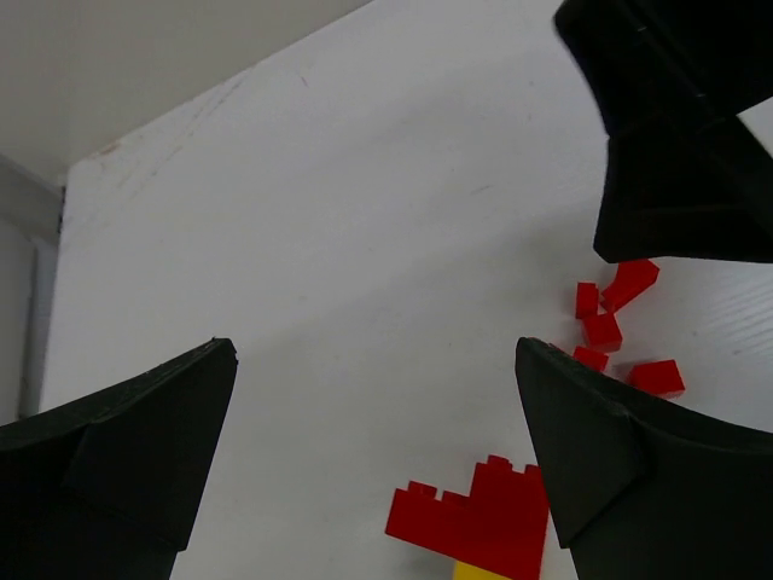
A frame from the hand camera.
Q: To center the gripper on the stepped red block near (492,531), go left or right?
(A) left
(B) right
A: B
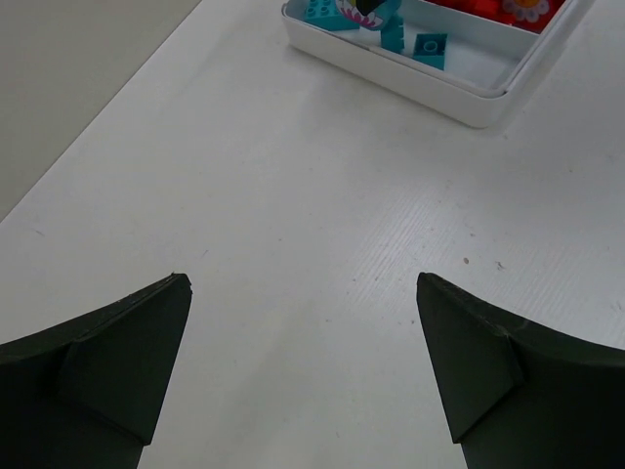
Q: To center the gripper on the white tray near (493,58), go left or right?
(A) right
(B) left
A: A
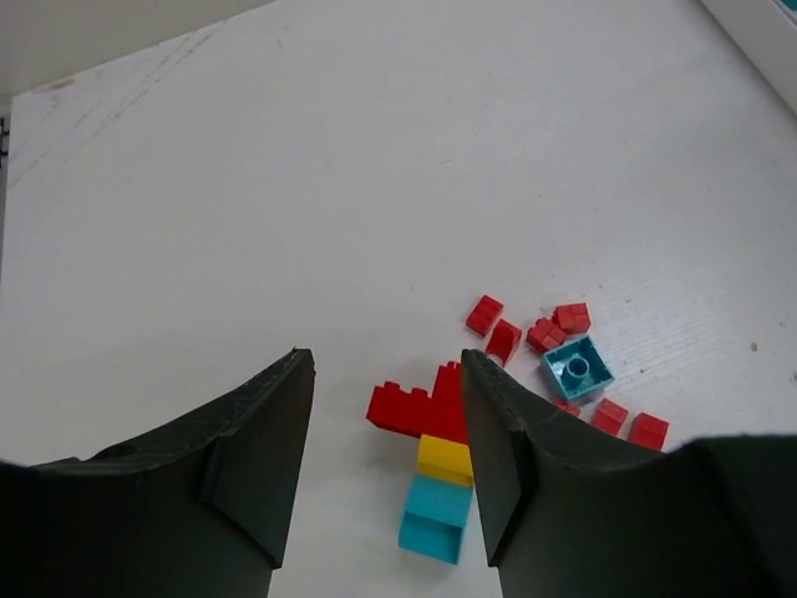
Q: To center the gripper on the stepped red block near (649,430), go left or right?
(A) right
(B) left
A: A
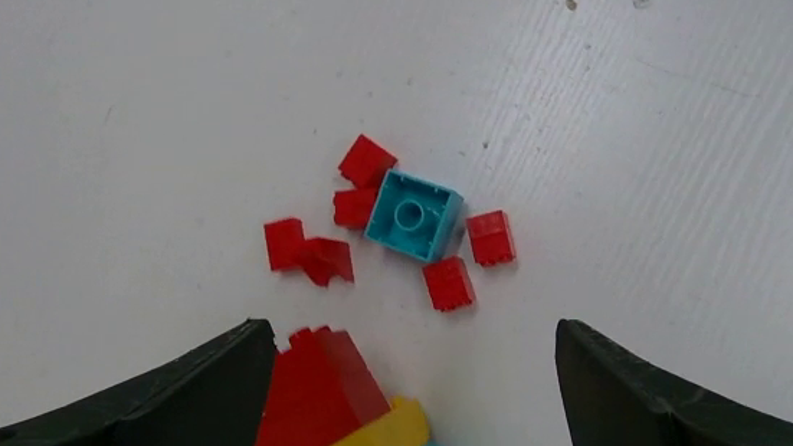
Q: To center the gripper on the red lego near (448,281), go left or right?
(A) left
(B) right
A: B
